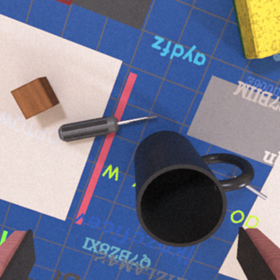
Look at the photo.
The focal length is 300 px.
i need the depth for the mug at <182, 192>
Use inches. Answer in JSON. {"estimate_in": 12.3}
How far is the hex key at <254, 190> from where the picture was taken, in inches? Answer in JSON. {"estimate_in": 13.3}
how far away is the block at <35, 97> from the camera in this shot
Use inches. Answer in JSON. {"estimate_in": 10.9}
